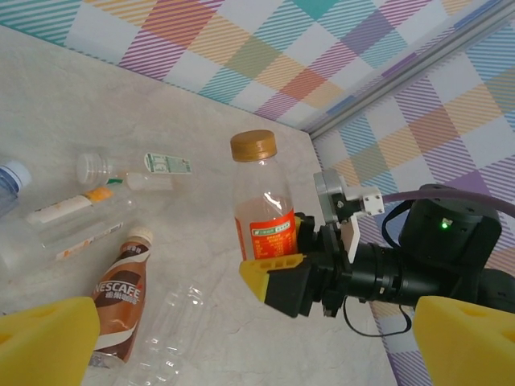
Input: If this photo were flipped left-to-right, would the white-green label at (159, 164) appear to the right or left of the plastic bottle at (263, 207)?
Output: Right
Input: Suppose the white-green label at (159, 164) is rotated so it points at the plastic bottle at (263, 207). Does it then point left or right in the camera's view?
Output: Right
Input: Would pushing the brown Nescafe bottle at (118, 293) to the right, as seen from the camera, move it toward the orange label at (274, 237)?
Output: Yes
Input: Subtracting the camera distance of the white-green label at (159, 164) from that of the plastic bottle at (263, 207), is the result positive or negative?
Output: Negative
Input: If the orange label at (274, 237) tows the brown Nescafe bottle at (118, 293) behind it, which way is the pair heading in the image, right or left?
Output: Right
